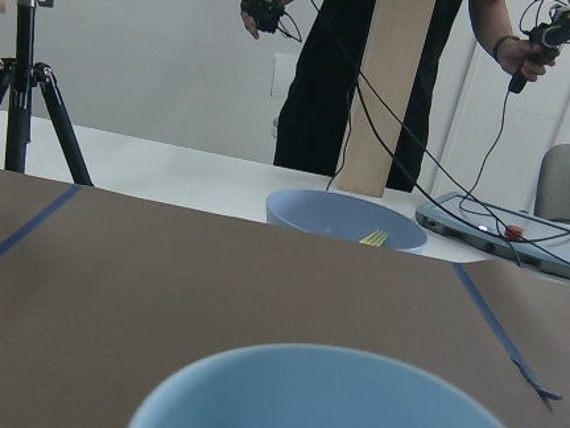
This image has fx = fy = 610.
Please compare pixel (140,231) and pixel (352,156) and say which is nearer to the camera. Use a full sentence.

Checking pixel (140,231) against pixel (352,156), the one with less depth is pixel (140,231).

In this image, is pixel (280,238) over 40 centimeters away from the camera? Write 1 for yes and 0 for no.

1

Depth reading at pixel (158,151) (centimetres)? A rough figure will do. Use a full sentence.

In this image, the depth of pixel (158,151) is roughly 123 centimeters.

